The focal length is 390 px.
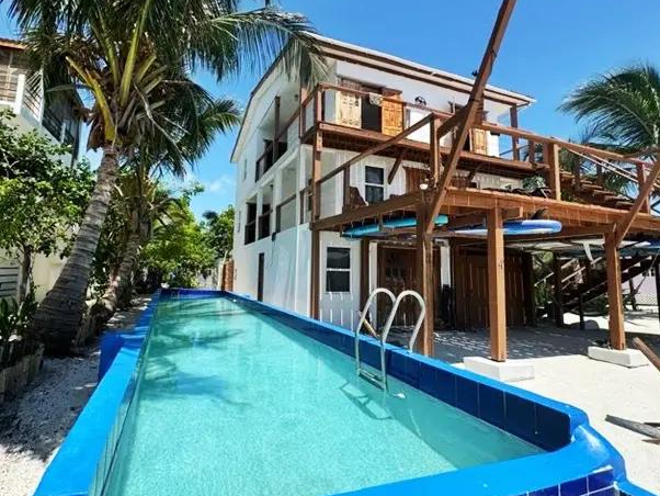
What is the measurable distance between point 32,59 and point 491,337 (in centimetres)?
1168

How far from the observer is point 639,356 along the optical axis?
8477 mm

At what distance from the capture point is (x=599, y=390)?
21.7 ft

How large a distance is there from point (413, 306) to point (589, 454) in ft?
33.5

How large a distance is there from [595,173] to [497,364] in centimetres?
1259

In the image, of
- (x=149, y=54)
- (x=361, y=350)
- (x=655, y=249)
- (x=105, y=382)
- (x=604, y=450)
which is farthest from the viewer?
(x=655, y=249)

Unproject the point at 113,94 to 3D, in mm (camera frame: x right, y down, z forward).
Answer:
(-4667, -3295, 7912)

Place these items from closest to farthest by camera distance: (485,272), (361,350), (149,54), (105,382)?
(105,382) → (361,350) → (149,54) → (485,272)

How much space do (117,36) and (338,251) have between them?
8.11 meters

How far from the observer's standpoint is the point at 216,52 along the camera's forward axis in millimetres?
8532

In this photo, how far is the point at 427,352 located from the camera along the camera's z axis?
22.4 feet

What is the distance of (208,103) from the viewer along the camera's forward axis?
39.4ft

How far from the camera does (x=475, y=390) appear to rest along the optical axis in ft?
15.3

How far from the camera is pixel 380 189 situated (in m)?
13.4

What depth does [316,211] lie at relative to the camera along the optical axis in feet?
38.8

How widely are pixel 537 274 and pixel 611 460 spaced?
1949 centimetres

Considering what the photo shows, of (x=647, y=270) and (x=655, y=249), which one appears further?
(x=647, y=270)

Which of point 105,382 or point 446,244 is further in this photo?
point 446,244

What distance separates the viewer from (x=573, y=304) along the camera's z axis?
17587 millimetres

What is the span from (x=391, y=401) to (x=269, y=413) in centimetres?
171

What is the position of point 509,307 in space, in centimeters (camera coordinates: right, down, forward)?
(616, 203, 1435)

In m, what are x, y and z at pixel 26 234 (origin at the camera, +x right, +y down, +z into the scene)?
(-6.37, -0.29, 7.72)
